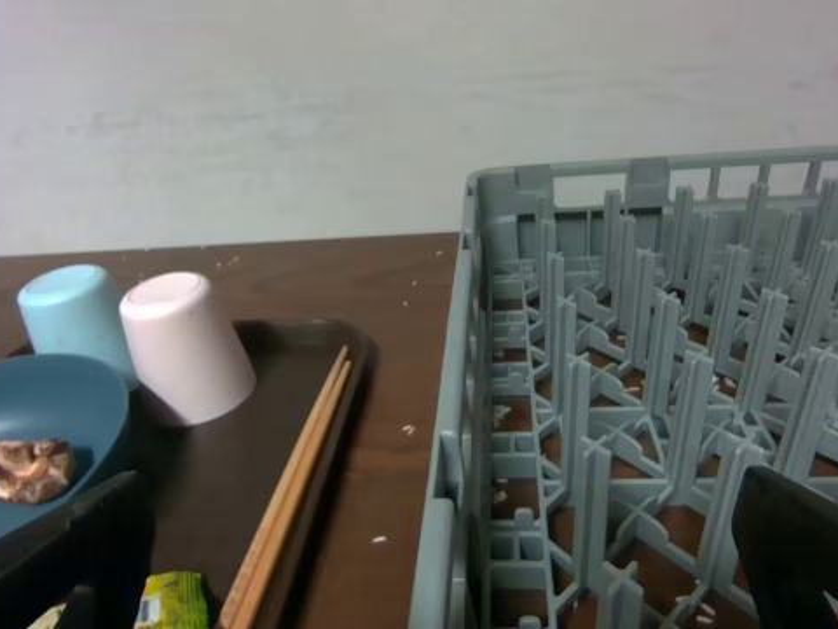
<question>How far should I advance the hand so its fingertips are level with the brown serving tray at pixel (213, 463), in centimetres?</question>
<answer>20.0 cm</answer>
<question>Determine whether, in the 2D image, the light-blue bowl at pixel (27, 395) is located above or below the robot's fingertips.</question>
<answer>Above</answer>
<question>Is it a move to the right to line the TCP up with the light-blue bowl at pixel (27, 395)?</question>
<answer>No</answer>
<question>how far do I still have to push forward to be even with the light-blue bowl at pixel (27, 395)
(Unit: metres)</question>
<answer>0.239 m</answer>
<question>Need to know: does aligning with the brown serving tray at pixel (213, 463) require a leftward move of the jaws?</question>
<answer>Yes</answer>
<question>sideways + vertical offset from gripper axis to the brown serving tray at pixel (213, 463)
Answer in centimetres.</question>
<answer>14.3 cm to the left / 15.4 cm down</answer>
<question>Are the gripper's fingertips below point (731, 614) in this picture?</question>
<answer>No</answer>
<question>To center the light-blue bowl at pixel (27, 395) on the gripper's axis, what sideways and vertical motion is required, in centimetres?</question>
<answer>27.7 cm to the left / 13.2 cm down</answer>
